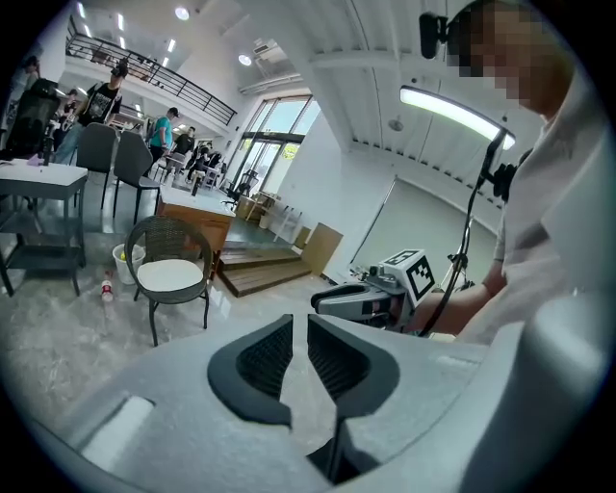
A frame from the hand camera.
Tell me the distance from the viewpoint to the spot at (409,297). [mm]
175 mm
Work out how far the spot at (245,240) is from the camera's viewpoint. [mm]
2223 mm
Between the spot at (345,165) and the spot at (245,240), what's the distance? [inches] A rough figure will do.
101 in
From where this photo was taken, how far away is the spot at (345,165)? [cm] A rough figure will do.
290 cm
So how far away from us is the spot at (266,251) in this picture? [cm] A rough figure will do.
238 cm
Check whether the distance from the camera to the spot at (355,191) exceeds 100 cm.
Yep
